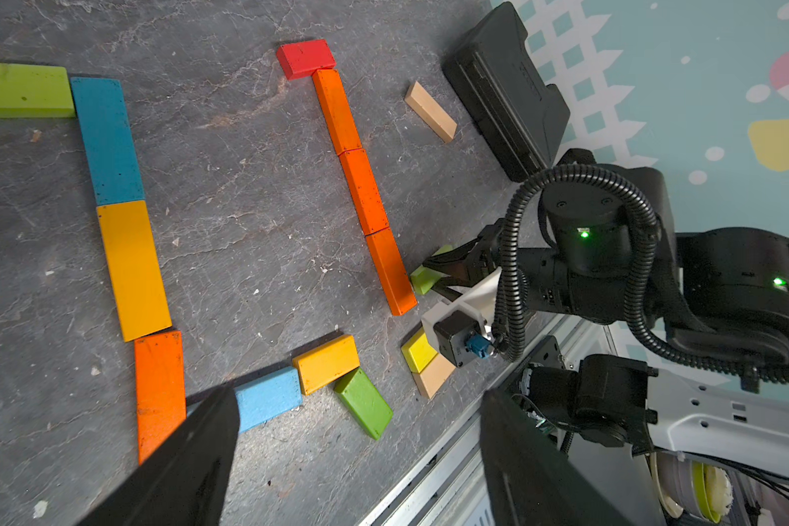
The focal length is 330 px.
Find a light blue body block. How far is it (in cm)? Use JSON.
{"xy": [99, 97], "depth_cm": 24.3}
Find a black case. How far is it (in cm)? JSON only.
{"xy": [519, 111], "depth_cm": 50.6}
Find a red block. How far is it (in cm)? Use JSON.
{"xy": [304, 58], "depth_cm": 35.6}
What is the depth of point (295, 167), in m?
0.340
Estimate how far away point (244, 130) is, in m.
0.316
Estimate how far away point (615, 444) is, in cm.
37.9
